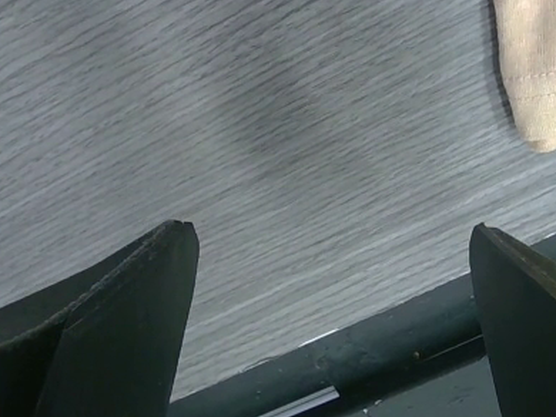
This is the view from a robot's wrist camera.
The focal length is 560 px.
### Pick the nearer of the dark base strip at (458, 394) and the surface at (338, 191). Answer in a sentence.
The closer one is the surface at (338, 191).

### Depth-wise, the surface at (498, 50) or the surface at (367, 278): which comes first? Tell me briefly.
The surface at (498, 50).

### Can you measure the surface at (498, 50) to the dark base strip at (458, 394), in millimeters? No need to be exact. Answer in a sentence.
It comes to 150 mm.

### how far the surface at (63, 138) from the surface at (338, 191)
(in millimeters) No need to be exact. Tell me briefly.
Best guess: 98 mm.

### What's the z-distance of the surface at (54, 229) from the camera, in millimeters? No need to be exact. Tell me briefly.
Close to 218 mm.

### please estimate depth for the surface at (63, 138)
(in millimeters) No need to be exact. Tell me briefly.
Estimated at 203 mm.

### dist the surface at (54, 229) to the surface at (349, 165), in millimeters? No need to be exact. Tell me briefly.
Around 112 mm.

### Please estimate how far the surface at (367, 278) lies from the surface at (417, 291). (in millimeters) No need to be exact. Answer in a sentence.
That's roughly 21 mm.

